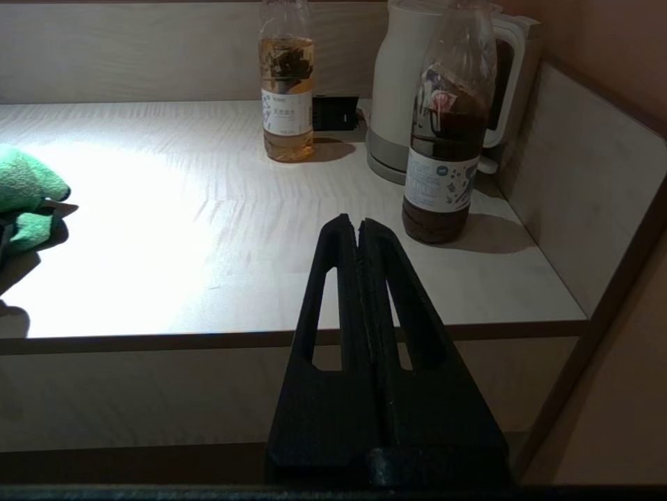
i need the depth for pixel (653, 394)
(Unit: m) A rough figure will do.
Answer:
0.35 meters.
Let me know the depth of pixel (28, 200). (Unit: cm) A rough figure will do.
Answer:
42 centimeters.
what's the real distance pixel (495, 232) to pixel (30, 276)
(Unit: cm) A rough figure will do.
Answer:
45 centimeters.
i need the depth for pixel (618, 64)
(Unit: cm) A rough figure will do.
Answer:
36 centimeters.
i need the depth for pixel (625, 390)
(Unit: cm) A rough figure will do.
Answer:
38 centimeters.
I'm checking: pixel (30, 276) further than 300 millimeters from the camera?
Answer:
Yes.
